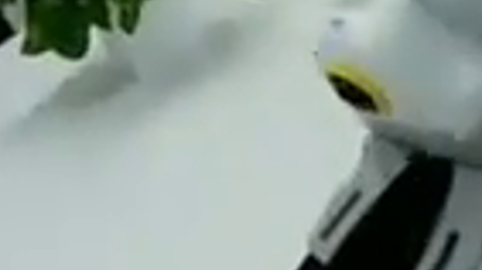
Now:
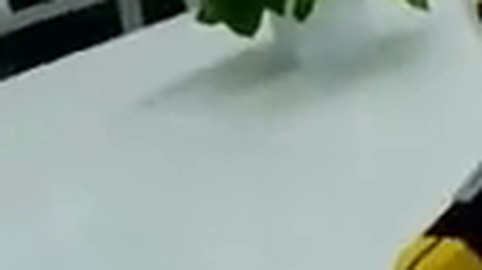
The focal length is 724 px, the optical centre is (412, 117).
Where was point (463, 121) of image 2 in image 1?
[322, 110]
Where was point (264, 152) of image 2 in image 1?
[121, 189]
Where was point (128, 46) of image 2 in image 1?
out of view
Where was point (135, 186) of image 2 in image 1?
out of view
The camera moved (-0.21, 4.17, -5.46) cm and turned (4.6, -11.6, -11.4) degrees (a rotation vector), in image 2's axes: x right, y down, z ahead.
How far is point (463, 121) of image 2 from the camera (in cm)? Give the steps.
In image 1: (322, 110)
Lens distortion: small
Corrected for the turn = (322, 110) rotated by (-4.6, 11.6, 11.4) degrees = (466, 165)
Disparity in y = 165 − 121 = 44 px
Pixels from centre = 165 − 117 = 48 px
Depth = (focal length × move down − pixels from centre × move ahead) / disparity = (724 × 4.17 − 48 × (-5.46)) / 44 = (3019.08 − (-262.08)) / 44 = 3281.16 / 44 = 74.6 cm
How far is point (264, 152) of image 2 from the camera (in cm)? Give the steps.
In image 1: (121, 189)
Lens distortion: too large to triangulate
Depth ≈ 72.4 cm
